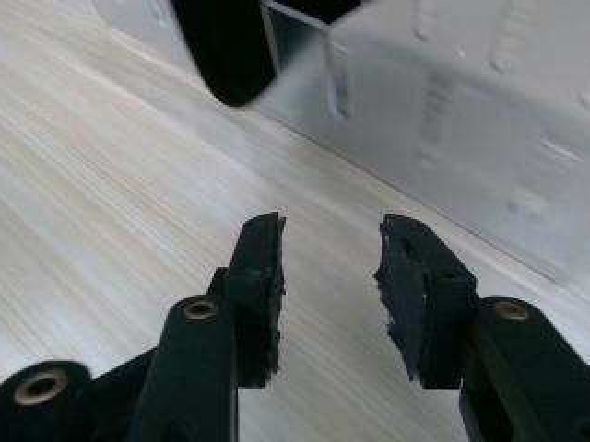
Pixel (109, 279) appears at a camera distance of 17.1 centimetres.
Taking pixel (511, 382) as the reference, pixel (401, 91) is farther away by 8.1 centimetres.
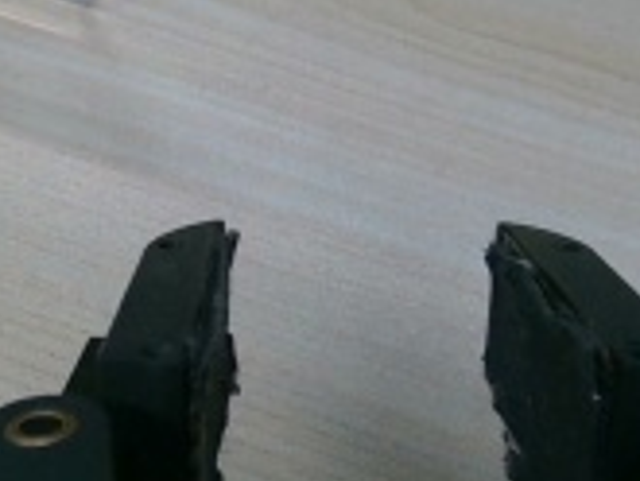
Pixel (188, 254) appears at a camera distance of 9.0 centimetres.
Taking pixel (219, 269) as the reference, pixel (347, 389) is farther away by 4.7 centimetres.
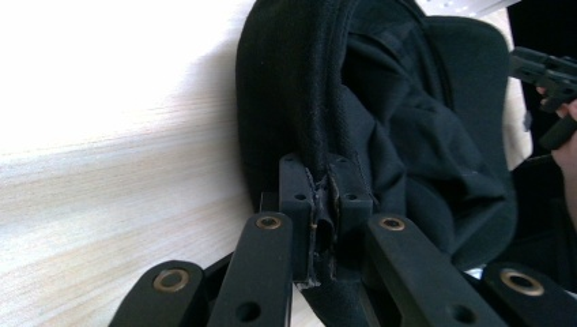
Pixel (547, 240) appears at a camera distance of 47.5 centimetres.
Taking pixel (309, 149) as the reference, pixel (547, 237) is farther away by 37.3 centimetres.
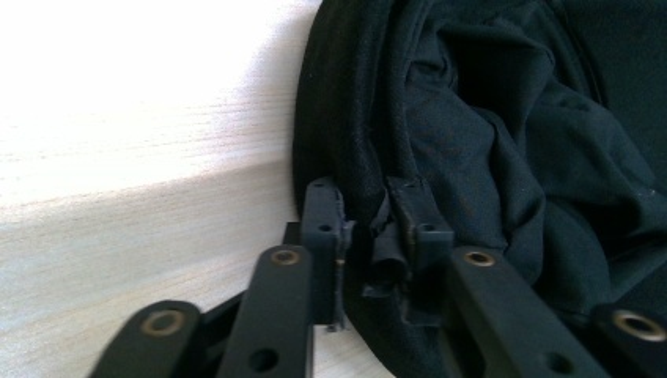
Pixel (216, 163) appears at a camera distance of 11.8 centimetres.
